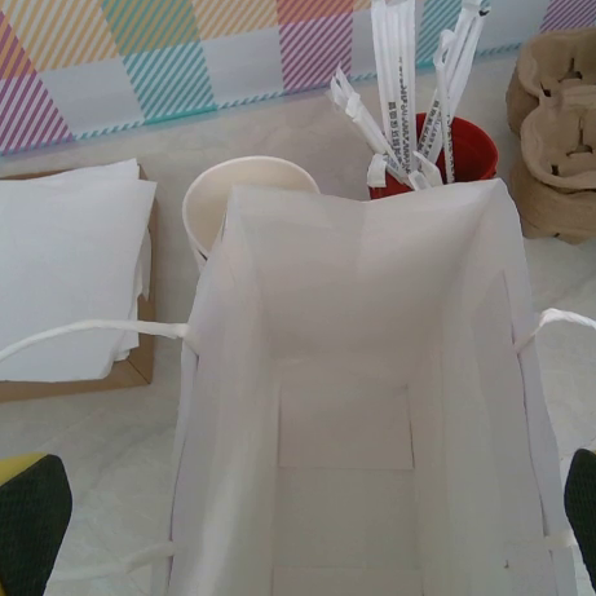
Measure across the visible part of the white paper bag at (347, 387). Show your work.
Physical size ≈ 12.4 cm
Opposite edges: (181, 387), (542, 387)
Size in the image = 542 − 181 = 361 px
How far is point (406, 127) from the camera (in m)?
0.43
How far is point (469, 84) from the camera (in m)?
0.62
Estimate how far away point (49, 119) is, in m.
0.58
